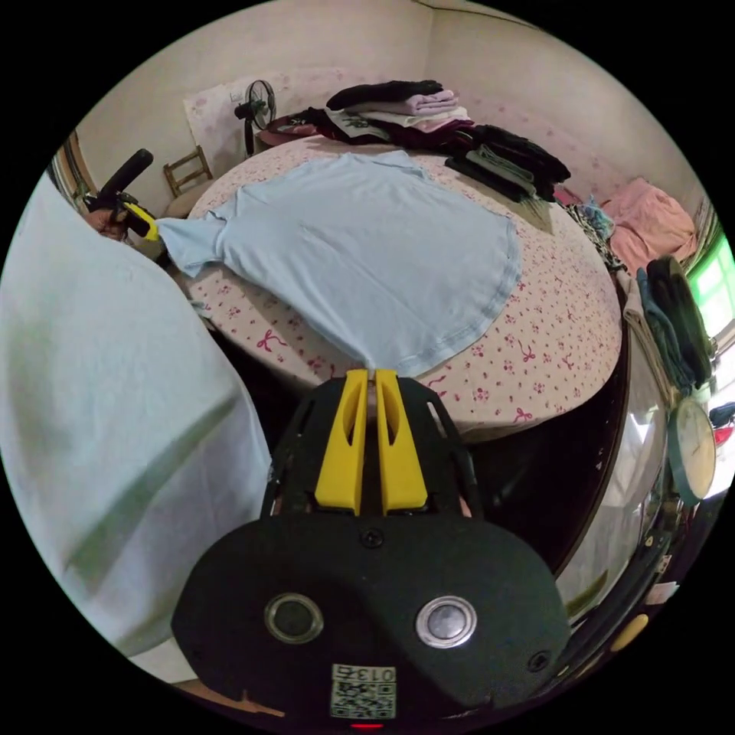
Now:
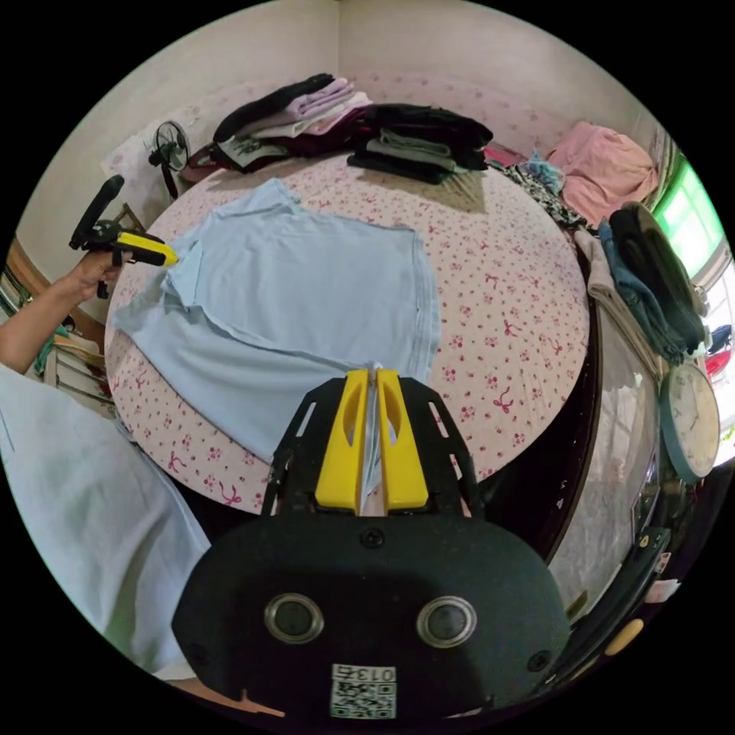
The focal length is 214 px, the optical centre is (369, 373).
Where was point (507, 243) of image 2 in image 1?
[568, 260]
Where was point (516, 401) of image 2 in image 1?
[575, 365]
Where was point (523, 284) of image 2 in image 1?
[578, 292]
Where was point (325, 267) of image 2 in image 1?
[444, 229]
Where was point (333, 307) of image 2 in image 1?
[455, 256]
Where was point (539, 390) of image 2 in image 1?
[588, 365]
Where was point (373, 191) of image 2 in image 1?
[470, 190]
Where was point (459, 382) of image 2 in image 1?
[541, 336]
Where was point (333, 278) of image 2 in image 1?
[452, 238]
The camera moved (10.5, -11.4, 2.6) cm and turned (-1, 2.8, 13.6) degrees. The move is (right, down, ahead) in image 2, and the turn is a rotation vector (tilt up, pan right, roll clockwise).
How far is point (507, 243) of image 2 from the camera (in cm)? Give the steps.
Same point in image 1: (568, 260)
Lens distortion: too large to triangulate
Estimated depth ≈ 30.0 cm
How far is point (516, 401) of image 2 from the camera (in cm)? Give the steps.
Same point in image 1: (575, 365)
Lens distortion: too large to triangulate
Estimated depth ≈ 20.7 cm
